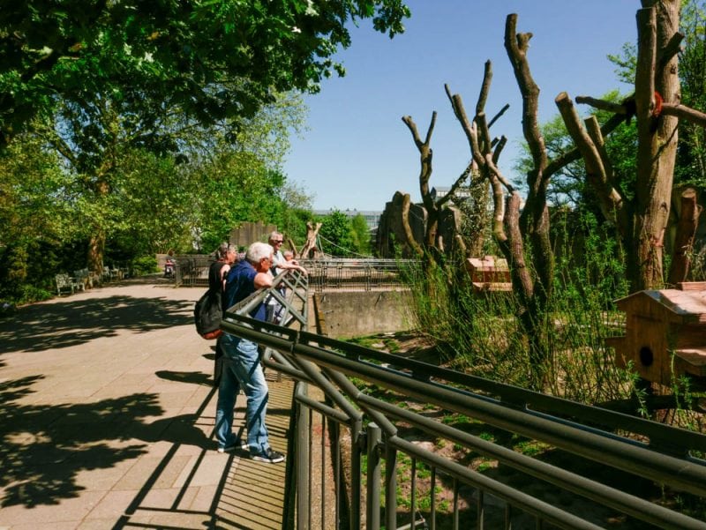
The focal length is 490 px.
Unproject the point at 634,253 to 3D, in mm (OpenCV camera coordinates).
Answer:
(2209, -90, 3828)

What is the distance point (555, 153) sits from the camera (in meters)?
38.0

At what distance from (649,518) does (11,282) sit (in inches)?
879

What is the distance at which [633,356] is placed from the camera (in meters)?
3.18

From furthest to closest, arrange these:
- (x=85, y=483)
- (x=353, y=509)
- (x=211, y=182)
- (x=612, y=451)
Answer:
(x=211, y=182) > (x=85, y=483) > (x=353, y=509) > (x=612, y=451)

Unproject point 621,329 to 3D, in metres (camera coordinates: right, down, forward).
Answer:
(2.25, 0.54, 4.09)

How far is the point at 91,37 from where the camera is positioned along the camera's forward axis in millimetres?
4797

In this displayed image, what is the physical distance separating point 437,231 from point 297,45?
17.7 ft

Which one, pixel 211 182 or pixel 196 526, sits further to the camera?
pixel 211 182

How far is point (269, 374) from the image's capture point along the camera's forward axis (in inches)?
265

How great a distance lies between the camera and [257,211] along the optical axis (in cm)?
5019

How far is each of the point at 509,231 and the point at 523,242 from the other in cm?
37

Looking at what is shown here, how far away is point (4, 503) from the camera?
371 cm

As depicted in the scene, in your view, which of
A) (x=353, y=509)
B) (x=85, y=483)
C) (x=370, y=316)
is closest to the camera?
(x=353, y=509)

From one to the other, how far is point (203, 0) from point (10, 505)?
16.3ft

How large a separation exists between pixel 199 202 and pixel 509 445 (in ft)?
55.0

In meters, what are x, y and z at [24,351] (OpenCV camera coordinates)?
(-6.68, 1.76, 9.93)

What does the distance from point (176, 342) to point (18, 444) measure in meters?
5.45

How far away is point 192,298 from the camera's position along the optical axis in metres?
19.5

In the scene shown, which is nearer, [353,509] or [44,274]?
[353,509]

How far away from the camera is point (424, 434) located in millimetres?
5234

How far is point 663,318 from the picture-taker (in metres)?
2.80

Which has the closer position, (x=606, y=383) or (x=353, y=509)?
(x=353, y=509)
